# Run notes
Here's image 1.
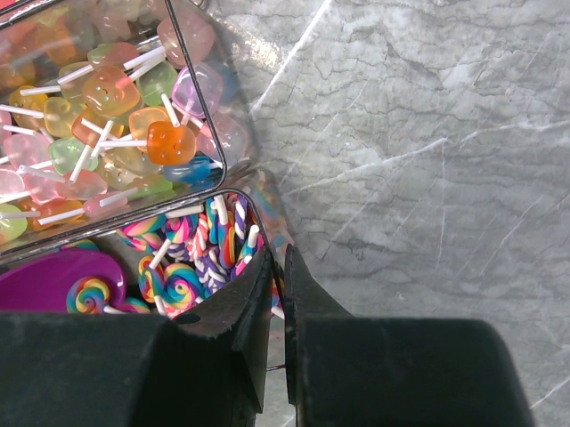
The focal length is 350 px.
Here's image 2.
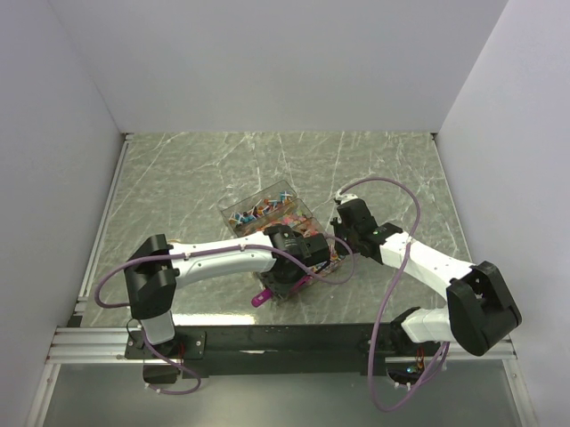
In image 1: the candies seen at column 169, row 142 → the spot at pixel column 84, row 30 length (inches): 2.6
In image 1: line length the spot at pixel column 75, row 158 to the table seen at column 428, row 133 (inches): 6.8
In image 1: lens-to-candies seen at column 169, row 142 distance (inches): 6.2
